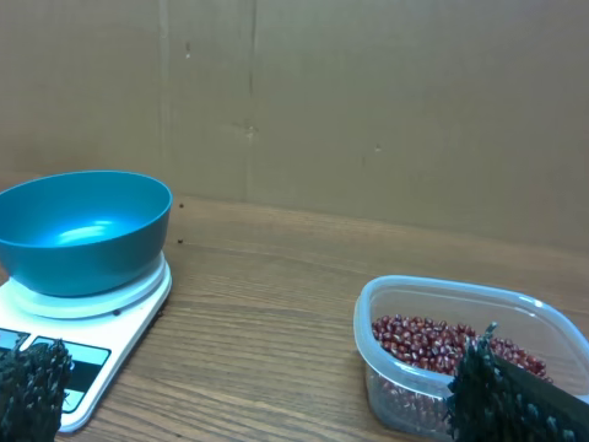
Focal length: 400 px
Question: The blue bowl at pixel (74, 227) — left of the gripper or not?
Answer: Yes.

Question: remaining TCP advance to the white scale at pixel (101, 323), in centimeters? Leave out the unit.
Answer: 19.7

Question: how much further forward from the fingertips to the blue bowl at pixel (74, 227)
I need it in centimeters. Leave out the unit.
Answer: 32.0

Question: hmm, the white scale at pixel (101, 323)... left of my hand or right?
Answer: left

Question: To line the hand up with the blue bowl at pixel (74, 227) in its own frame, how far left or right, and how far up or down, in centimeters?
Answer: 21.3 left / 11.9 down

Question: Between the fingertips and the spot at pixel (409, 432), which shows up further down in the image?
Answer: The spot at pixel (409, 432).

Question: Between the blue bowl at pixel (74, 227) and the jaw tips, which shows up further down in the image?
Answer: The jaw tips.

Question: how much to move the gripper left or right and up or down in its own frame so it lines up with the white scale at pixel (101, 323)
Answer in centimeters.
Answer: 14.1 left / 15.0 down

